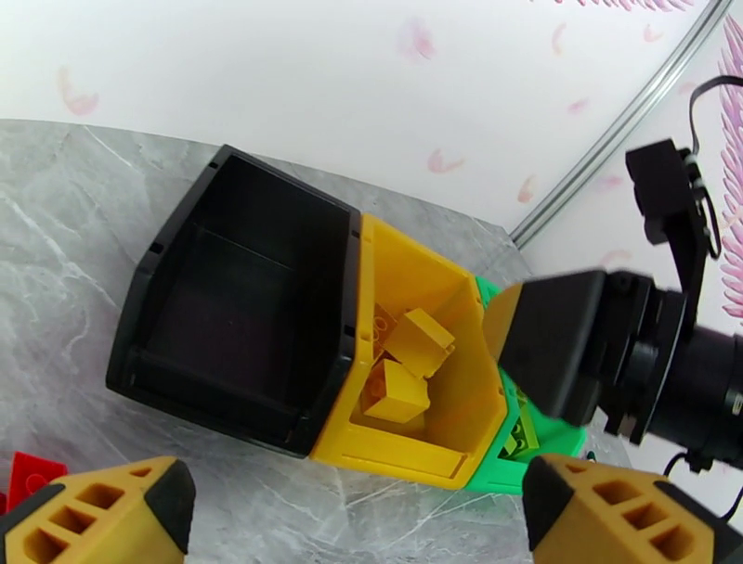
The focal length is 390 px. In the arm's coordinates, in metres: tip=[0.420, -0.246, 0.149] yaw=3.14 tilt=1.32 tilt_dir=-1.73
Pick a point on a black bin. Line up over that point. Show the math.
Black bin: pixel (242, 232)
Where the gripper would land: (228, 534)
Offset right in the picture ≈ -0.037 m (measured in the arm's xy plane; from this camera angle, the point appears right of the landing spot)
Offset up in the picture ≈ 0.223 m
Picture right, in the arm's axes = (cos(yaw), sin(yaw)) = (cos(3.14), sin(3.14)) = (-1.000, 0.002)
Picture up, in the arm's axes = (-sin(yaw), cos(yaw)) = (-0.002, -1.000)
Move = offset right * picture right + offset up * picture up = -0.037 * (-1.000, 0.002) + 0.223 * (-0.002, -1.000) = (0.037, -0.223) m
Goal = tip + move = (0.420, -0.246) + (0.037, -0.223) = (0.457, -0.469) m
Distance to move = sqrt(0.037^2 + (-0.223)^2) = 0.226 m
Already lined up (within 0.02 m)? 0.226 >= 0.02, so no
